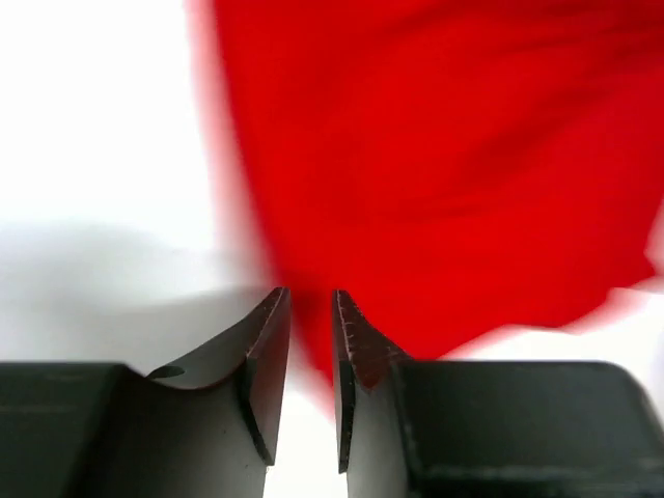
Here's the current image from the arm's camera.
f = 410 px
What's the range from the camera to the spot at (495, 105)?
Roughly 21.1 cm
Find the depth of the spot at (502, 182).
Roughly 22.5 cm
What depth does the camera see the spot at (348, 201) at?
Roughly 18.6 cm
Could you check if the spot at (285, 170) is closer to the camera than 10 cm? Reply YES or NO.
NO
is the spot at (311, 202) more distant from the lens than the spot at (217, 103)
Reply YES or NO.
YES
